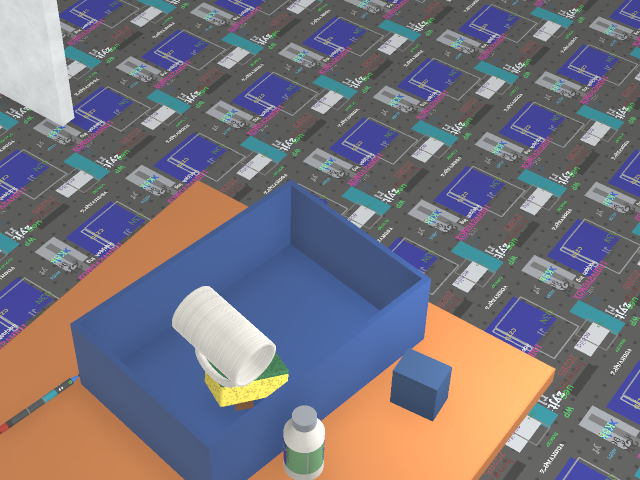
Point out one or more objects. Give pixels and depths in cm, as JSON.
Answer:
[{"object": "block", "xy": [420, 384], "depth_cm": 162.7}, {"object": "bottle", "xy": [304, 444], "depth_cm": 154.5}]

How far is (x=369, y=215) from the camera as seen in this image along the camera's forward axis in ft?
9.50

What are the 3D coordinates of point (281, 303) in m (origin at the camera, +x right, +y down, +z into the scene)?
(-0.053, 0.088, 1.796)

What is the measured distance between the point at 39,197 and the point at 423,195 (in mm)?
865

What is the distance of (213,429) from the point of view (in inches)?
64.76

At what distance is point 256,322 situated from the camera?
177.1 cm

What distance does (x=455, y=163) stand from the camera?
3022mm

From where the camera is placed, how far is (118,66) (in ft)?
10.67

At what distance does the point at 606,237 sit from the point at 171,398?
4.781 feet

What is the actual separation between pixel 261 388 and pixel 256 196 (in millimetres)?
1334

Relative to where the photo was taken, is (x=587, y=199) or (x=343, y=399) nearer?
(x=343, y=399)

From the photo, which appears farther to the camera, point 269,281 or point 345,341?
point 269,281

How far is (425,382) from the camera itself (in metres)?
1.62

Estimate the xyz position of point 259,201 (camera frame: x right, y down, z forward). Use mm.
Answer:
(-82, -52, 1768)

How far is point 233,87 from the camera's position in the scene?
3.20 meters

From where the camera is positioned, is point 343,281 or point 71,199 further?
point 71,199

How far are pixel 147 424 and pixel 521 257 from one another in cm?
139.7

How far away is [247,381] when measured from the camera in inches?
61.53
